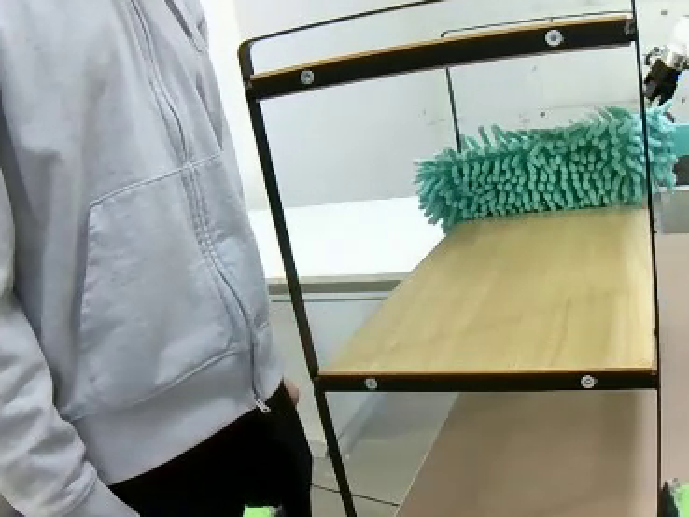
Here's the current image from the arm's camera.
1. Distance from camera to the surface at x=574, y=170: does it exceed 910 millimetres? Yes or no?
No
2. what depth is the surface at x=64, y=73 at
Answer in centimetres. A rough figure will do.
56 centimetres
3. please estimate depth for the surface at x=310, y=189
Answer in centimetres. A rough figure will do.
243 centimetres
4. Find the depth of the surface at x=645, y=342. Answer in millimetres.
352 millimetres
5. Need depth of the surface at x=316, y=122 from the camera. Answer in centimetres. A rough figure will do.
242 centimetres
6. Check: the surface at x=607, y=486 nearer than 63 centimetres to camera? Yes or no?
Yes
